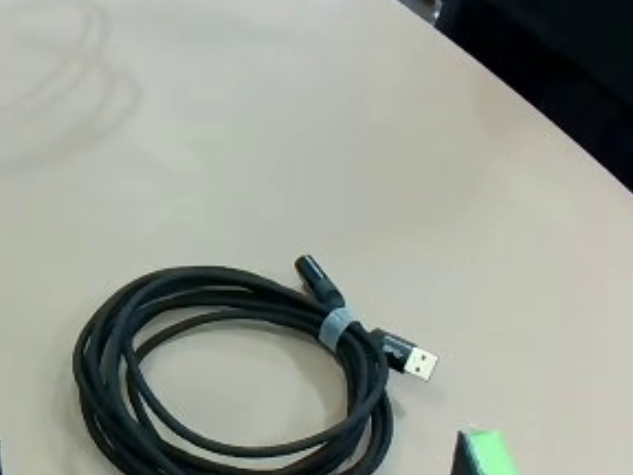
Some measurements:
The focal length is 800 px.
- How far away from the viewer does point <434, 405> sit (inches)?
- 14.4in
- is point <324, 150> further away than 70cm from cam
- no
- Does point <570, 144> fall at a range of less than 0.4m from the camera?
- no
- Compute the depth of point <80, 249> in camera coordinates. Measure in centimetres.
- 38.4cm
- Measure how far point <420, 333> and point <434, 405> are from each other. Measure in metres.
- 0.045m
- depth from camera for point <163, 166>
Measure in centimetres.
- 44.9cm
